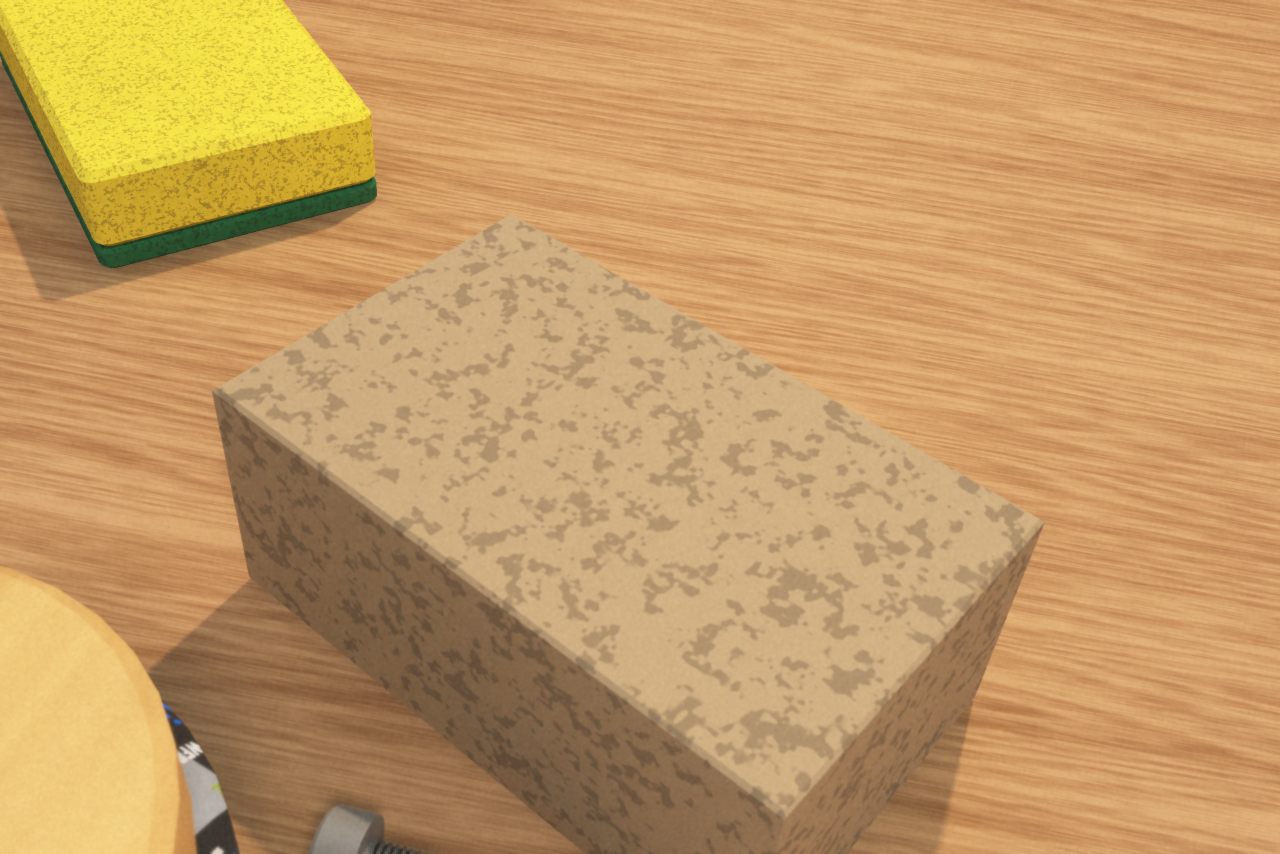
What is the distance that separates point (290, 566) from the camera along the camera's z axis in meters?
0.26

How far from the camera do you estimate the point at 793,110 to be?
16.56 inches

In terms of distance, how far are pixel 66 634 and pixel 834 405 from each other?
14.1cm

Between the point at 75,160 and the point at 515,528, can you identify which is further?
the point at 75,160

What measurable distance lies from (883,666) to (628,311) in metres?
0.09

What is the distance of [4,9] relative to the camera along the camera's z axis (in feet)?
1.24

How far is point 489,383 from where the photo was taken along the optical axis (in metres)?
0.25

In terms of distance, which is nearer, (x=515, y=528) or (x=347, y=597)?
(x=515, y=528)

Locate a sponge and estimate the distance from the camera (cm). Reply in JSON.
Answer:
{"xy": [186, 118], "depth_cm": 34.5}

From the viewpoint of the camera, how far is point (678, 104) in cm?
41.9

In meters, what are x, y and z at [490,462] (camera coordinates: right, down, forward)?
(-0.025, 0.006, 0.233)

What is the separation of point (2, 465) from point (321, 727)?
99 millimetres

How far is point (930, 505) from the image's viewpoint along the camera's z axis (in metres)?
0.23

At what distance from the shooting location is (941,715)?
248mm

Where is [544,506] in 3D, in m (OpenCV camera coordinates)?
(-0.016, 0.013, 0.226)

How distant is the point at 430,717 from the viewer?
9.94 inches

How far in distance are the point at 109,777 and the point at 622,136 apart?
295mm
